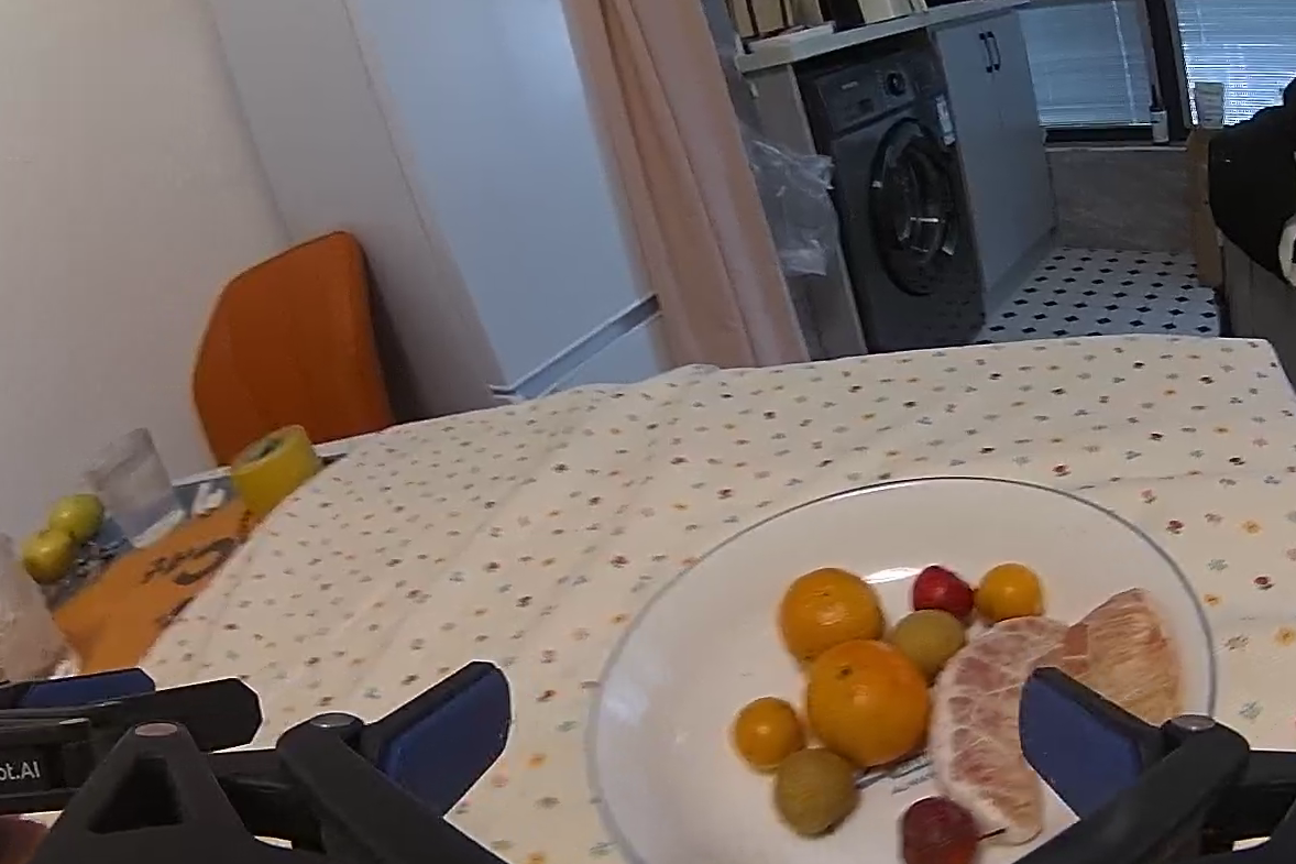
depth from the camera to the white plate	10.0 inches
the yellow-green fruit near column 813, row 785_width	1.0 inches
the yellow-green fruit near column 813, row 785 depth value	9.5 inches
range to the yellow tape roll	23.5 inches
